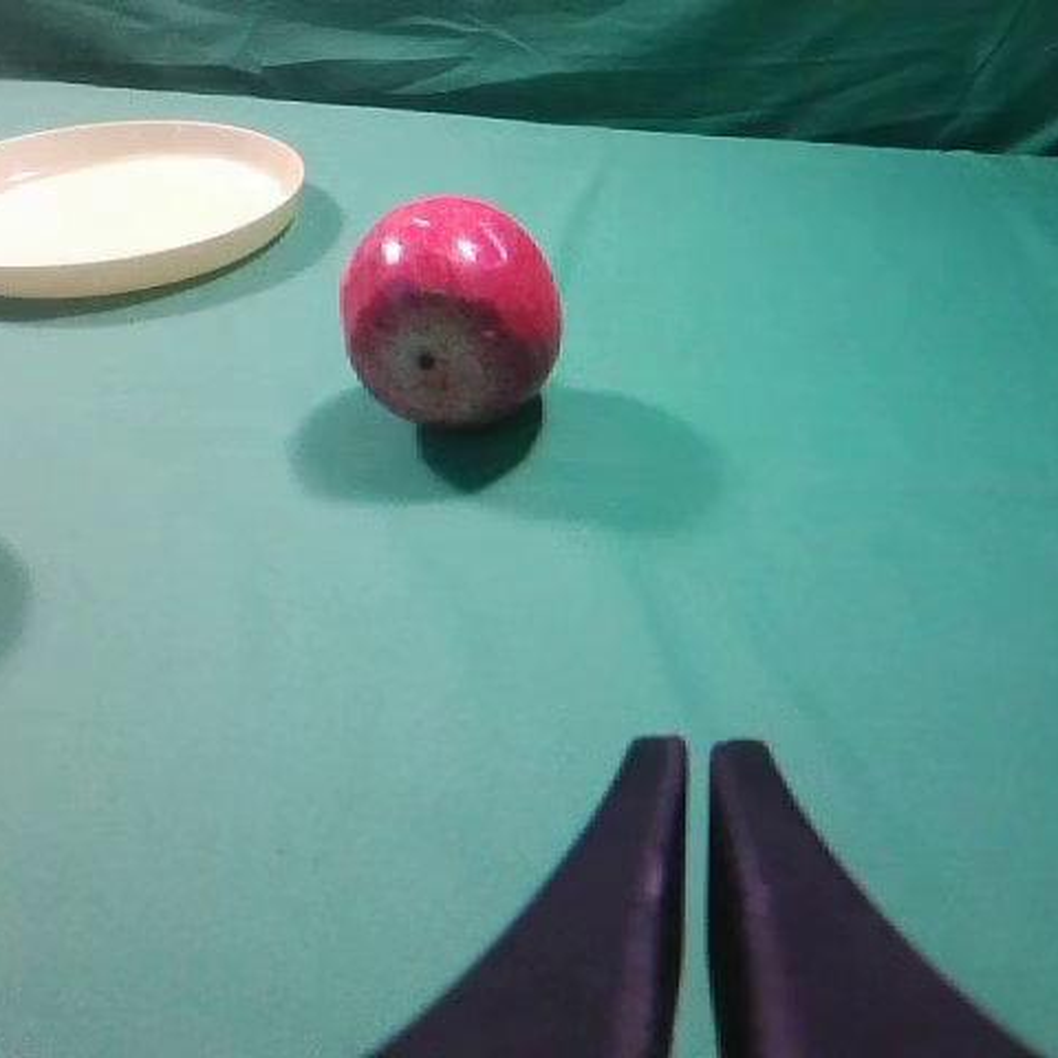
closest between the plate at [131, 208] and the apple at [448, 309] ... The apple.
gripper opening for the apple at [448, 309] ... 7 cm.
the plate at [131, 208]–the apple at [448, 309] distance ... 29 cm.
